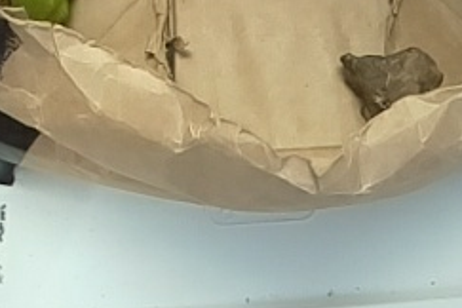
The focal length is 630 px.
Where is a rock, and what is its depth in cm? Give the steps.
Location: (390, 76)
Endpoints: (351, 88), (426, 55)
Span in the image = sqrt((426 - 351)^2 + (88 - 55)^2) = 82 px
Physical span ≈ 3.4 cm
Depth = focal length * physical span / span in the image = 630 * 3.4 / 82 = 26.1 cm
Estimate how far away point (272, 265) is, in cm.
29.2
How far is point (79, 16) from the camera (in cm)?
30.1
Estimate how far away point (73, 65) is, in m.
0.17
